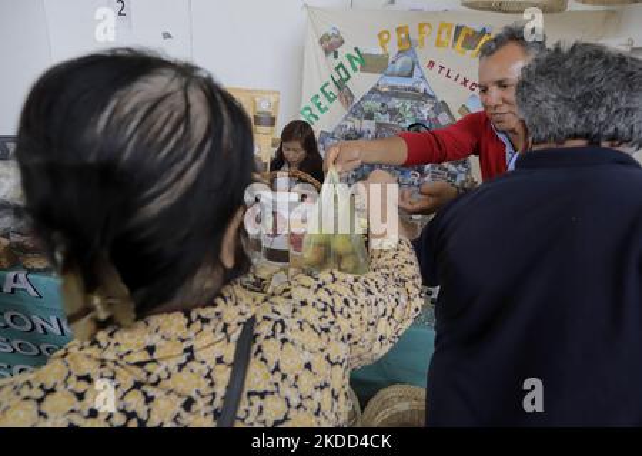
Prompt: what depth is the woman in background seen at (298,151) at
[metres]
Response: 2.45m

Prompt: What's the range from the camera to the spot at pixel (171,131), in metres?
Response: 0.81m

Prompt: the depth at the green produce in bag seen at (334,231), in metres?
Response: 1.27m

